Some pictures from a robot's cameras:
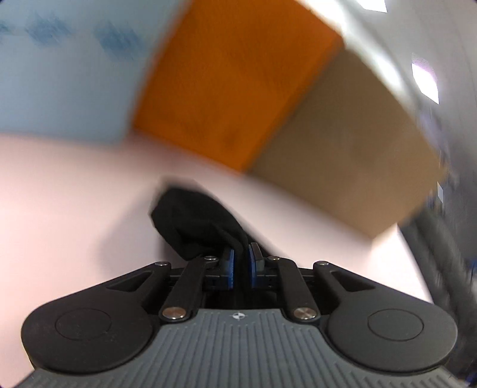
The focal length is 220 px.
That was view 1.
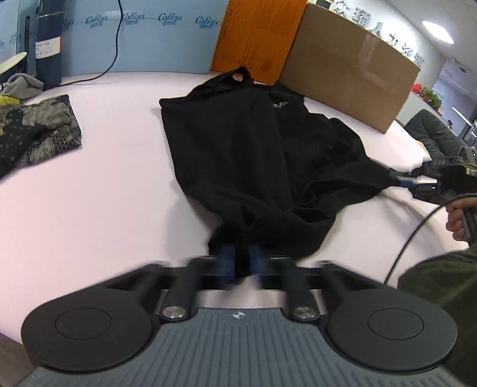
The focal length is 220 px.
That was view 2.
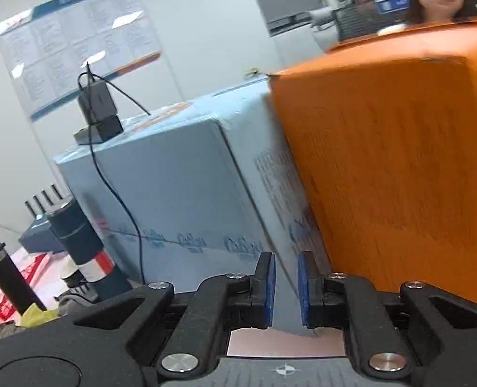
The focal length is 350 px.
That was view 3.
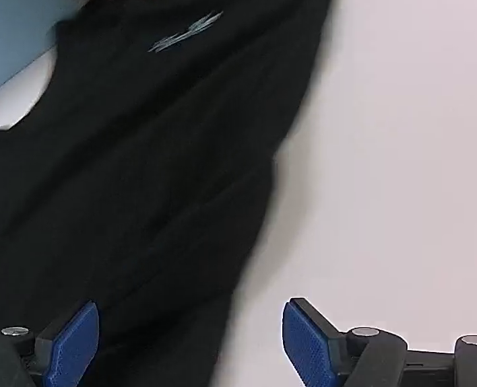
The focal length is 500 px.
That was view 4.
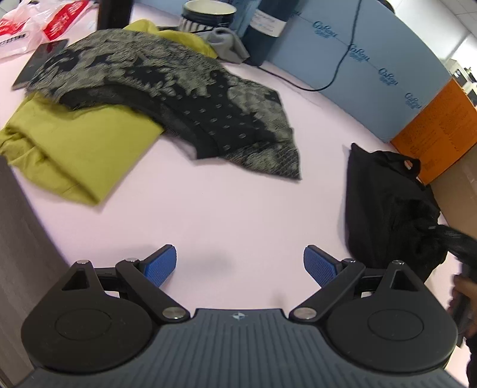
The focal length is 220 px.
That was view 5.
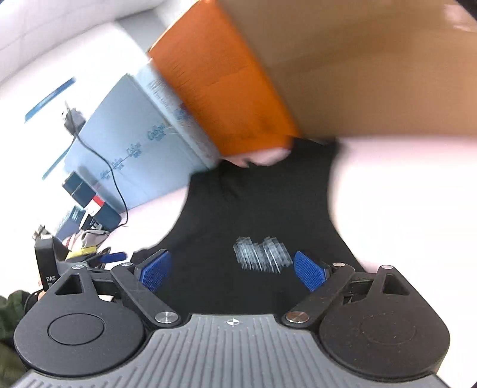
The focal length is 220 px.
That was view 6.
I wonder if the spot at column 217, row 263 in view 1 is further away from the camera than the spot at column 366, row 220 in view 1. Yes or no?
No.
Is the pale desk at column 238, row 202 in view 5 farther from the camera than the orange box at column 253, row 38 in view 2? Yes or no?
No.
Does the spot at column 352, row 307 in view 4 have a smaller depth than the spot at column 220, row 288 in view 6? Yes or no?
Yes.
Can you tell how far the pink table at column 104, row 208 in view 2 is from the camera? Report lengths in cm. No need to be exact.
19 cm.
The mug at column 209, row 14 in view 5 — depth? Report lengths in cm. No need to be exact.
33 cm.
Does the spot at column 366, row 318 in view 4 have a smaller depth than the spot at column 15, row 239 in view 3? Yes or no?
Yes.
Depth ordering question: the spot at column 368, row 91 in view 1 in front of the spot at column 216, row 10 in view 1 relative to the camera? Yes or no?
No.
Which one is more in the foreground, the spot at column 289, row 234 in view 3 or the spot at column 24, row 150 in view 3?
The spot at column 289, row 234 in view 3.
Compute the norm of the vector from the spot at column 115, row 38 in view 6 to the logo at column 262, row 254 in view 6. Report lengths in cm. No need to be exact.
380 cm.
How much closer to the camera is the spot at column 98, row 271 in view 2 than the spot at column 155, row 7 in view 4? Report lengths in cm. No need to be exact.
35 cm.
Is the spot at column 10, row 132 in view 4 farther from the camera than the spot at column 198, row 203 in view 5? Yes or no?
Yes.
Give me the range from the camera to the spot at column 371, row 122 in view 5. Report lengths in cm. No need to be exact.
47 cm.
